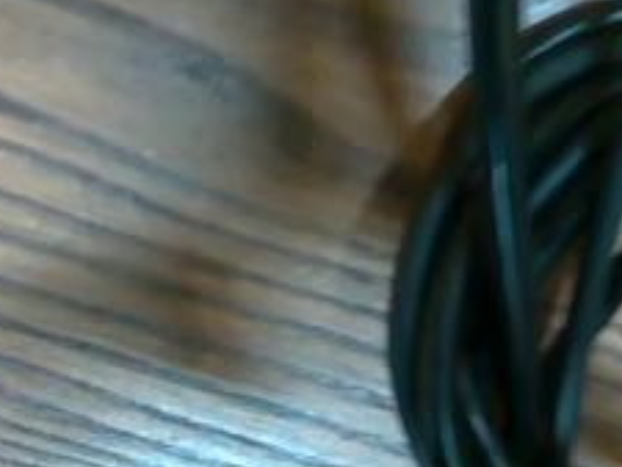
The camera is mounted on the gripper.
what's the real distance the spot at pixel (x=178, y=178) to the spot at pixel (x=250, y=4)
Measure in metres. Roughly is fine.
~0.02 meters
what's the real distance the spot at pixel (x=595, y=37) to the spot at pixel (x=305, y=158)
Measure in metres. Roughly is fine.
~0.04 meters
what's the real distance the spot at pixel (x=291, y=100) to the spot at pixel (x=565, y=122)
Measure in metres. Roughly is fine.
~0.03 meters
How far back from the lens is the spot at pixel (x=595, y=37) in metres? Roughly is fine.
~0.11 meters
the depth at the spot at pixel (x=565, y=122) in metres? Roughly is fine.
~0.11 meters
